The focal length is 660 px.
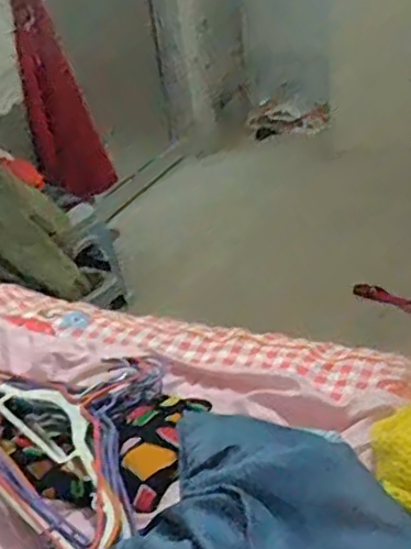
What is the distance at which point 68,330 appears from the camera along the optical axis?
102.5 cm

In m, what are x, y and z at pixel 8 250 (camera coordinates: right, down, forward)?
(-0.467, -0.047, 1.650)

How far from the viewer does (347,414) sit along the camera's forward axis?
782mm

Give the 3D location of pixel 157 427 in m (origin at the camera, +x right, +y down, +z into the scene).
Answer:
(-0.058, 0.191, 0.802)

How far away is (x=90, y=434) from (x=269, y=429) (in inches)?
8.07

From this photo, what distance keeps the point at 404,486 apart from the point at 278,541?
16.8 centimetres

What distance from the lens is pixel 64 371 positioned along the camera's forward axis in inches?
36.63

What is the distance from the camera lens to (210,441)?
27.44 inches

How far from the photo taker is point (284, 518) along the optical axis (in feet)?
1.733

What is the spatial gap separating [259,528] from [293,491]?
5.2cm

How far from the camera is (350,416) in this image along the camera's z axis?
0.779 metres

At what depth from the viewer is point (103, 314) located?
107.2 centimetres

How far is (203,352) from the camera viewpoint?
96.1cm

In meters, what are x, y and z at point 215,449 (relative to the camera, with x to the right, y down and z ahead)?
(0.011, 0.184, 0.672)

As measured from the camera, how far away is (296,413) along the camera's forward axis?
0.785 m
